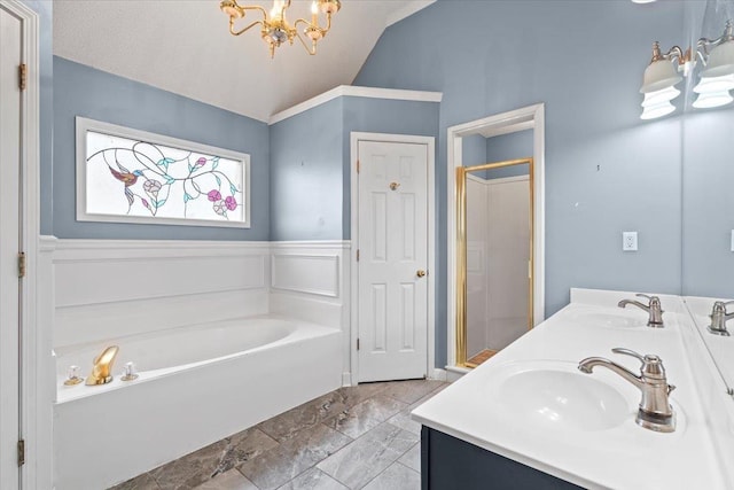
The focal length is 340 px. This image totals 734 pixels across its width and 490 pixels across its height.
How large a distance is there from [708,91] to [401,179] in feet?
6.48

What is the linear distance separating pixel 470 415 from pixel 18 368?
171cm

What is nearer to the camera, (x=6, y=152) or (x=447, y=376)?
(x=6, y=152)

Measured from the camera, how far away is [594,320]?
1666 mm

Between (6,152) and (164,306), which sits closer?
(6,152)

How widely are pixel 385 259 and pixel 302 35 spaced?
2.10m

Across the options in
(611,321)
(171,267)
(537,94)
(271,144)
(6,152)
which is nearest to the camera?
(6,152)

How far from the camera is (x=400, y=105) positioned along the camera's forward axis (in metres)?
2.84

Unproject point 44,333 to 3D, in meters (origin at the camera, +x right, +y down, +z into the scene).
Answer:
(-1.35, 0.37, 1.41)

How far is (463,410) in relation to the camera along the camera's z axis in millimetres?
729

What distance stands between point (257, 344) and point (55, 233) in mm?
1620

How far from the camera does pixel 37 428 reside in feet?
4.52

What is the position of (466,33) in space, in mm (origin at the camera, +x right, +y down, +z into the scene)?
(792, -1684, 2697)

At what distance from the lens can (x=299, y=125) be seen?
312 cm

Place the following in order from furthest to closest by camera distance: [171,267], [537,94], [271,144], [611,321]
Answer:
[271,144] → [171,267] → [537,94] → [611,321]

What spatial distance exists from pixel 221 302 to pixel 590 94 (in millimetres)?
3214

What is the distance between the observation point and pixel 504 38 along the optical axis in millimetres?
2492

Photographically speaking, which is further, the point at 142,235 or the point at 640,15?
the point at 142,235

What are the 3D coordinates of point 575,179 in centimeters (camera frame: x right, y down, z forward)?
(132, -41, 214)

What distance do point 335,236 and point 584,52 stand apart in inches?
83.0

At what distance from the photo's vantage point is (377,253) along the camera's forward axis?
2820mm

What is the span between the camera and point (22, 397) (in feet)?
4.39

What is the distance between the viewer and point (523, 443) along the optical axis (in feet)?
2.02
